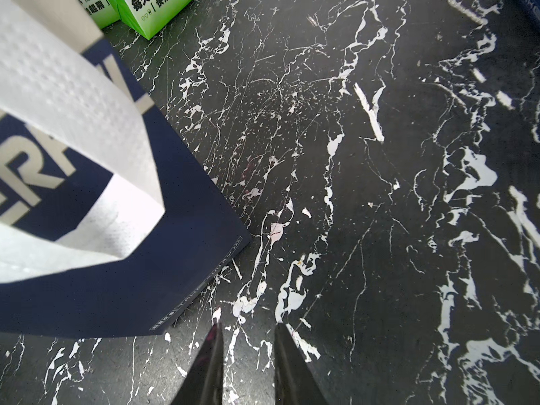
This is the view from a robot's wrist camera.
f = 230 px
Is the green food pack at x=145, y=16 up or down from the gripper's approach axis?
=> up
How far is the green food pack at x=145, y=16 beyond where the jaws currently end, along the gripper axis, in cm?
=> approx. 37.7 cm
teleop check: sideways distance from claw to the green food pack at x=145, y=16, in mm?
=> 167 mm to the left
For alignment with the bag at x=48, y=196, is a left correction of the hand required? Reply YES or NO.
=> YES
